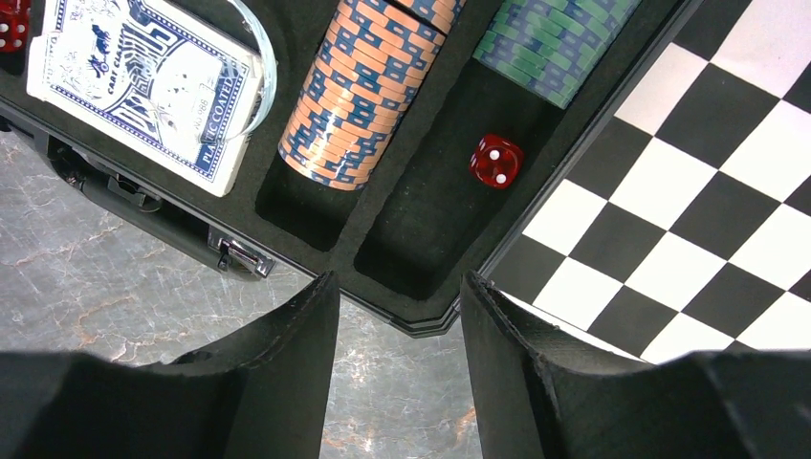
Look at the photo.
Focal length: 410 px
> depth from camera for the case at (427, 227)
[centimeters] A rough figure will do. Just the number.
21
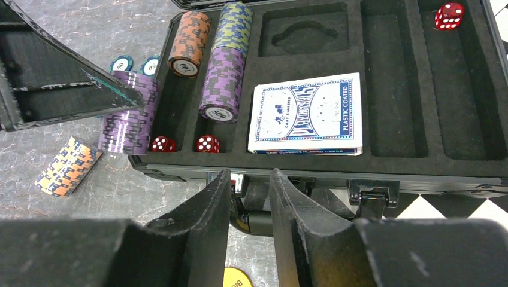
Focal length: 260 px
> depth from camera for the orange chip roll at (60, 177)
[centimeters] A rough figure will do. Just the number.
30
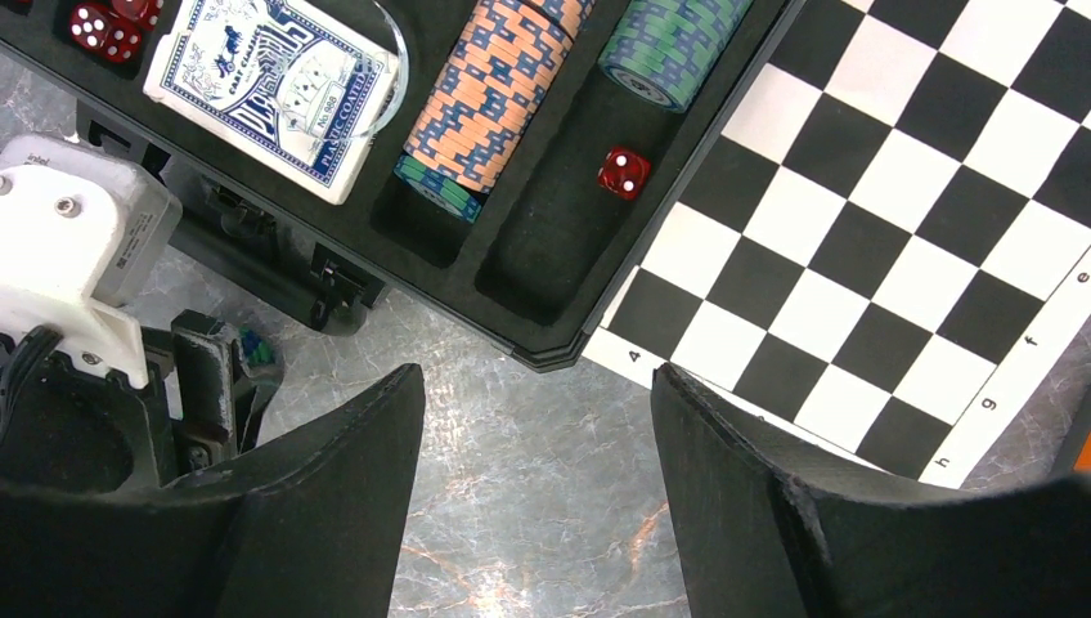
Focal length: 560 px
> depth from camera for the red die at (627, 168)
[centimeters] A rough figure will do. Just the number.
23
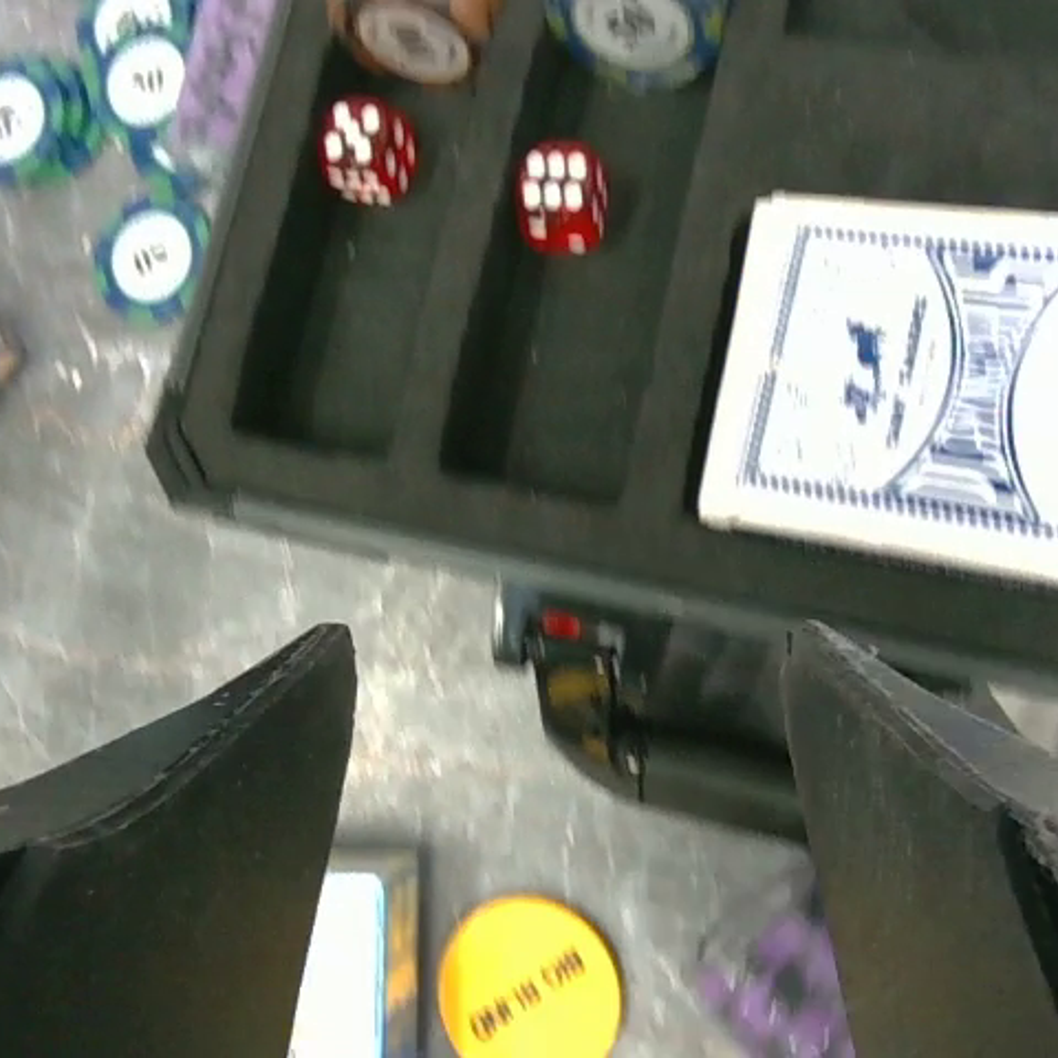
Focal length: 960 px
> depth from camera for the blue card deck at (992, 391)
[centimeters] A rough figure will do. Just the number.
17
